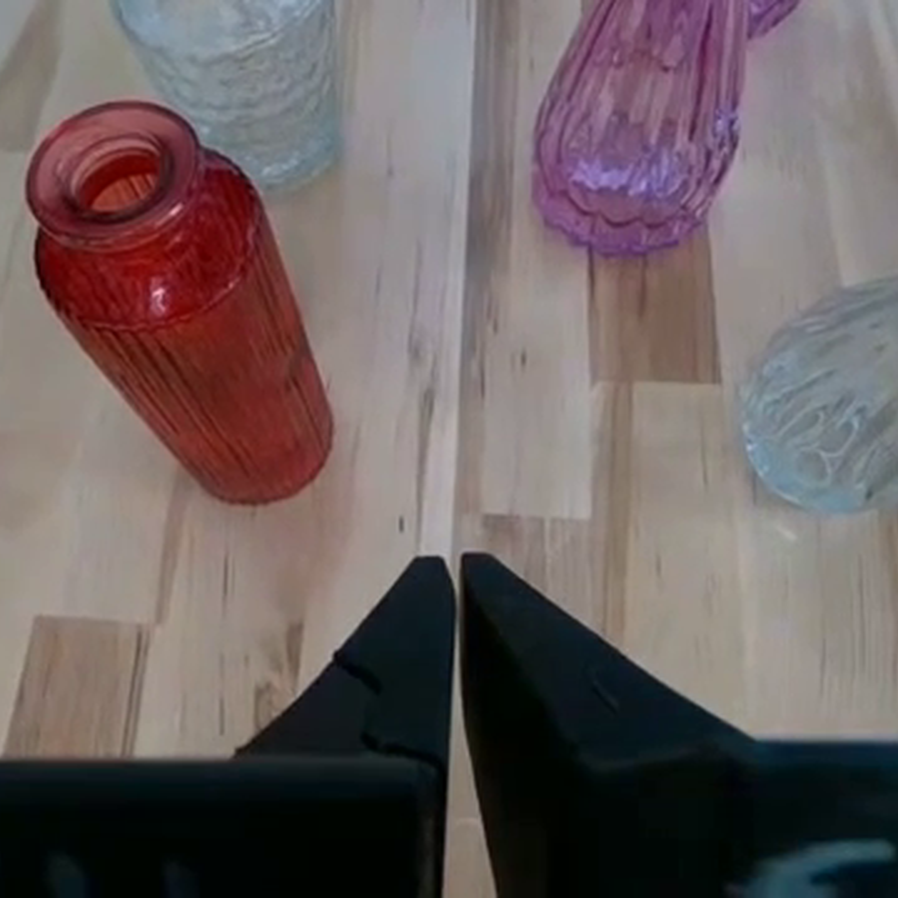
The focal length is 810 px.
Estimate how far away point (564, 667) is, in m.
0.072
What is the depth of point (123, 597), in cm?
25.9
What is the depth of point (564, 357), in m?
0.280
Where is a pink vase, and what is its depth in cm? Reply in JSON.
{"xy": [639, 128], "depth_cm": 25.6}
